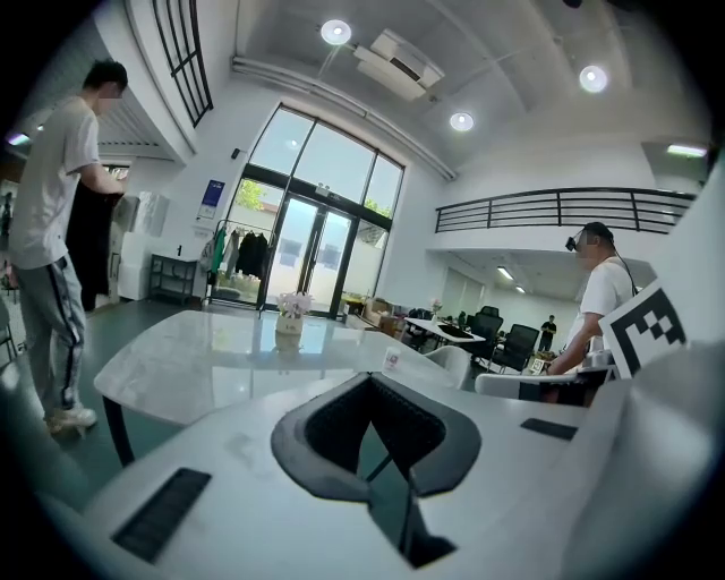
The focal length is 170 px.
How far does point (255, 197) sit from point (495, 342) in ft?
15.839

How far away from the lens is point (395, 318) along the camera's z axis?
3386mm

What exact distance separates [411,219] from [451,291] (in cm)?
279.1

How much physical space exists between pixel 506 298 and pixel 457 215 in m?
4.031

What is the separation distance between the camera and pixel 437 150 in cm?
373.6

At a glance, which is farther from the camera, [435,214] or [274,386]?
[435,214]

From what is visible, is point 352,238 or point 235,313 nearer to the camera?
point 235,313

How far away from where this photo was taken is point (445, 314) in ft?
17.536

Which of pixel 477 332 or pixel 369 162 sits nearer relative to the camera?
pixel 477 332

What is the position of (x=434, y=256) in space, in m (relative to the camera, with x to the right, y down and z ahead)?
(1.952, -0.945, 4.708)

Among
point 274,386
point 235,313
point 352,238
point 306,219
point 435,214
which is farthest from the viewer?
point 435,214

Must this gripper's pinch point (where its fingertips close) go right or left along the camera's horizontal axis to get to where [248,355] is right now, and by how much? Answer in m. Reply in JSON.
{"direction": "left", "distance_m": 0.376}

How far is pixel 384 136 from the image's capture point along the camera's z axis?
3317mm

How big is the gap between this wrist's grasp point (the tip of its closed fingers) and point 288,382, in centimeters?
41.0

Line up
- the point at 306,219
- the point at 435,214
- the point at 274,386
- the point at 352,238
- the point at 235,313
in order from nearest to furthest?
the point at 274,386, the point at 235,313, the point at 306,219, the point at 352,238, the point at 435,214

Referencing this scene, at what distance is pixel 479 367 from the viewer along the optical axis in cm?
248.3

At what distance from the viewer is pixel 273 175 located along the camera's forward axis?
8.721ft

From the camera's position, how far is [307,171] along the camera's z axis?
2.990 metres

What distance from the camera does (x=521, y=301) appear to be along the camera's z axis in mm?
4943

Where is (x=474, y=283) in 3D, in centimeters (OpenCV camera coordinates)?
(419.9, -21.7, 607.6)

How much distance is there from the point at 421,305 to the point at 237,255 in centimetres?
443.7

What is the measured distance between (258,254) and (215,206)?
3.708ft

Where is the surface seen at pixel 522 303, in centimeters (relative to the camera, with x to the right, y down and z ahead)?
(560.4, 49.4, 489.6)

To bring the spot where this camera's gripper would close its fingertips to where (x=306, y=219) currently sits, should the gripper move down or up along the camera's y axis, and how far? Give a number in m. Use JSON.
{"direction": "up", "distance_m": 1.455}

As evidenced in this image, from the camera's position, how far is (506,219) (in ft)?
9.249

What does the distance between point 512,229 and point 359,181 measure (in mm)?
3409

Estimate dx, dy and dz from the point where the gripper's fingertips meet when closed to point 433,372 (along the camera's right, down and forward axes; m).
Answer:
(0.275, 0.299, 0.551)
